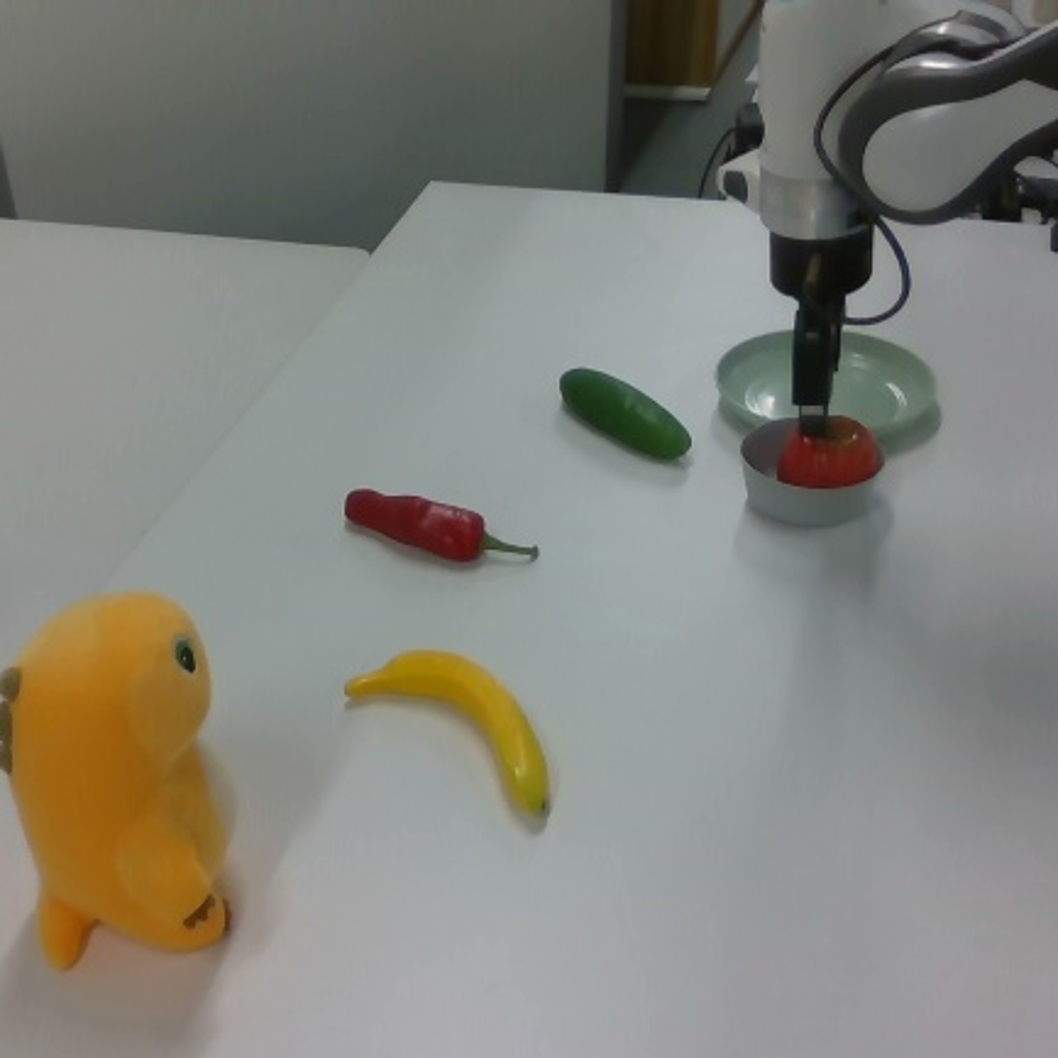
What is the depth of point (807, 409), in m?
1.168
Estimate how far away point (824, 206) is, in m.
1.067
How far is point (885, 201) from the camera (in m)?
0.954
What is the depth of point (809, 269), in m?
1.110
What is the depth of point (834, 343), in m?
1.150
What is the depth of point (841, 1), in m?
0.979
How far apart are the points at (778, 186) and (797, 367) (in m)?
0.137
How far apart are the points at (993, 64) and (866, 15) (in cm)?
11.7
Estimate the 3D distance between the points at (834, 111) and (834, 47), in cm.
4.4
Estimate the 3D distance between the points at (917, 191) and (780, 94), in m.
0.143
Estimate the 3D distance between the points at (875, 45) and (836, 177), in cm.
9.3
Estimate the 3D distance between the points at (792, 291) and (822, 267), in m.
0.031
